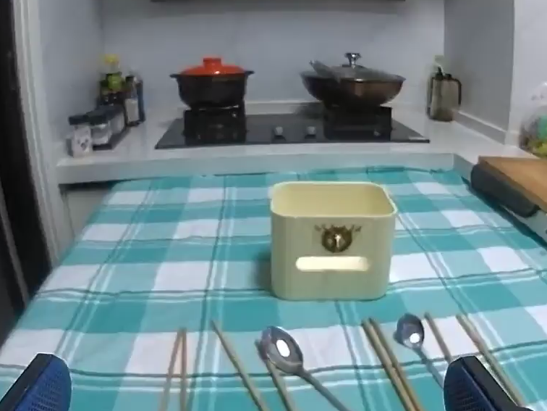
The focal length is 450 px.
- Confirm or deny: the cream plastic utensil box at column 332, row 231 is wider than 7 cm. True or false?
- true
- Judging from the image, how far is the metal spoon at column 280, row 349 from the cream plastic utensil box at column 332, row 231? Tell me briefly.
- Roughly 16.0 cm in a straight line.
